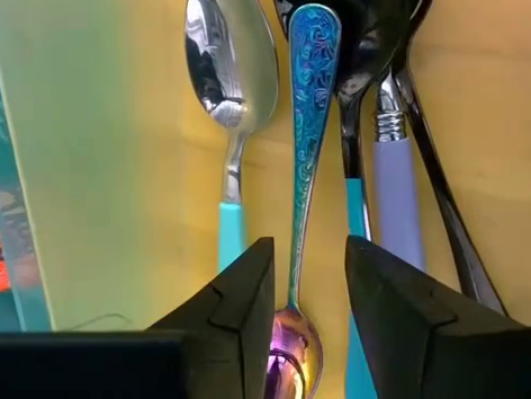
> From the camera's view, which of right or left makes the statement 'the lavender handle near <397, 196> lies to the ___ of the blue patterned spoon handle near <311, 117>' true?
Right.
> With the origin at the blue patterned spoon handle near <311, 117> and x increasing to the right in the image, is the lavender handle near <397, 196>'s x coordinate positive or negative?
Positive.
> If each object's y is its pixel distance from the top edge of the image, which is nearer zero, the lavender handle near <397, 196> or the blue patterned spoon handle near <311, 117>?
The blue patterned spoon handle.
